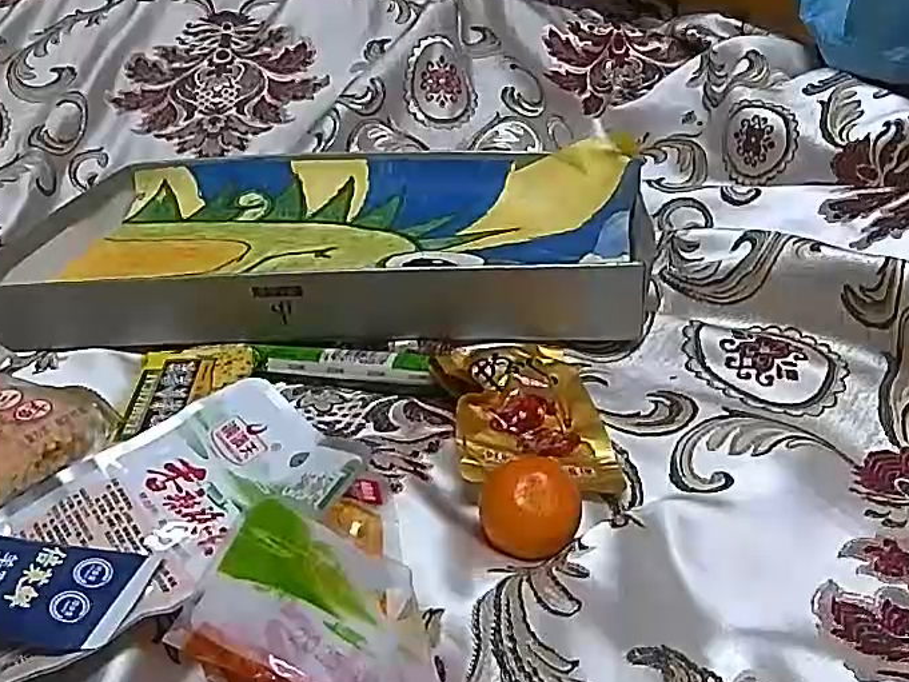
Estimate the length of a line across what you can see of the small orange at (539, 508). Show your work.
Real size ≈ 3.3 cm
Opposite edges: (479, 508), (581, 508)
Apparent size = 581 - 479 = 102 px
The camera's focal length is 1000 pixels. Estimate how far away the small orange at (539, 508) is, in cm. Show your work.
Depth = focal length · real size / apparent size = 1000 · 3.3 / 102 = 32.4 cm
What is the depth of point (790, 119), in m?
0.592
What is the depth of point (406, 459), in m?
0.376
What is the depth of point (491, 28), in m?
0.811
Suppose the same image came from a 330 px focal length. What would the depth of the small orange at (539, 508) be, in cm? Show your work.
Depth = focal length · real size / apparent size = 330 · 3.3 / 102 = 10.7 cm
